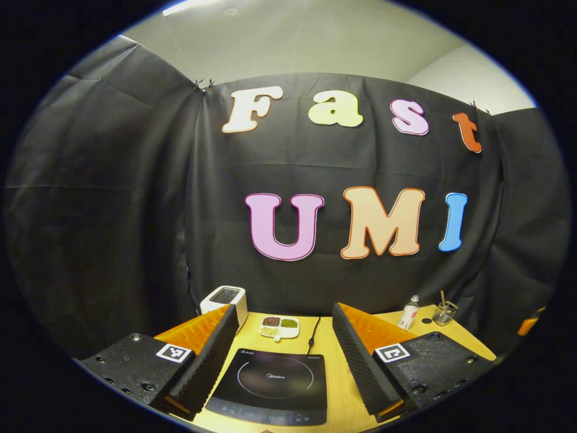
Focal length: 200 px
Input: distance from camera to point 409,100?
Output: Approximately 25.4 inches
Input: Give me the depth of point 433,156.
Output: Approximately 25.3 inches
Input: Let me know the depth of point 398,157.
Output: Approximately 26.3 inches
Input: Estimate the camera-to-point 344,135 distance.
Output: Approximately 27.1 inches
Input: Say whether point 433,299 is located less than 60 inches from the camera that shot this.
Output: Yes
